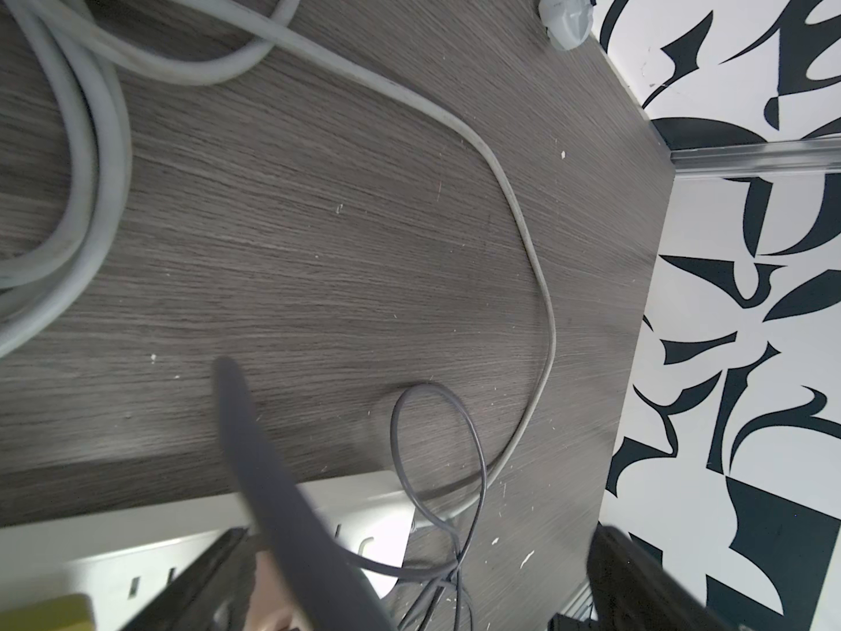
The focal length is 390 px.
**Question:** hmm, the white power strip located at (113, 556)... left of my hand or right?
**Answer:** left

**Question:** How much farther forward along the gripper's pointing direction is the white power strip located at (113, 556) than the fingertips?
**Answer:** 1.2 inches

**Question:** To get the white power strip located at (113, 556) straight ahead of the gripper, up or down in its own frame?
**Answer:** down

